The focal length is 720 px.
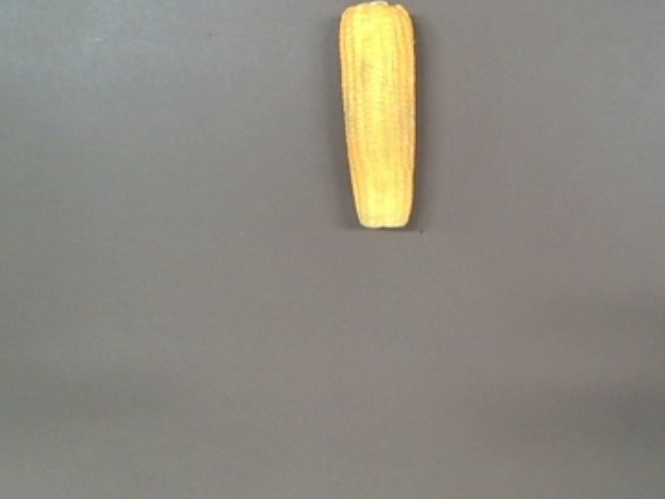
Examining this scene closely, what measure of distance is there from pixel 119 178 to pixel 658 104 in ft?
1.332

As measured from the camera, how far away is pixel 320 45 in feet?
1.728

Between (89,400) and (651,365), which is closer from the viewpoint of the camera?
(651,365)

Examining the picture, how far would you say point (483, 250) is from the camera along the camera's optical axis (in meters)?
0.538

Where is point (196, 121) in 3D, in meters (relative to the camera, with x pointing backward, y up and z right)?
(-0.548, 0.095, -0.099)

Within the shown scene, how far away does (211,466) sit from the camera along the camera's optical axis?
0.596 meters

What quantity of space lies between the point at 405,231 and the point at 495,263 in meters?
0.073

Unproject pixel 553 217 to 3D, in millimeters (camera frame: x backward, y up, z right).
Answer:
(-527, 25, 167)

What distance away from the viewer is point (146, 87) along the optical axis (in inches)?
21.57

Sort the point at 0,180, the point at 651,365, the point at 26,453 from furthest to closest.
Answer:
the point at 26,453 → the point at 0,180 → the point at 651,365

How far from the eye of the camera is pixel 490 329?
0.548 metres

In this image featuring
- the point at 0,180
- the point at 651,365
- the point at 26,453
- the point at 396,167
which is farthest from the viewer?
the point at 26,453

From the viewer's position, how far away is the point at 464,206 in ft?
1.751

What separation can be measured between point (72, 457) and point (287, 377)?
19.2 centimetres

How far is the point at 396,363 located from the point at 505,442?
0.111m

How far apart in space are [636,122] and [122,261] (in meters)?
0.403

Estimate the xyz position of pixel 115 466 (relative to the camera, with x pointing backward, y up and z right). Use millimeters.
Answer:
(-606, -179, -176)

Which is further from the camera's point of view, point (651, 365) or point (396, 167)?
point (651, 365)

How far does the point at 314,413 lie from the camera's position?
577 mm

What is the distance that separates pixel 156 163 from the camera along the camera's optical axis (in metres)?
0.557

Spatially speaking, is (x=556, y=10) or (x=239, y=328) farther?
(x=239, y=328)

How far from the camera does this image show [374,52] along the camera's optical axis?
48.2cm
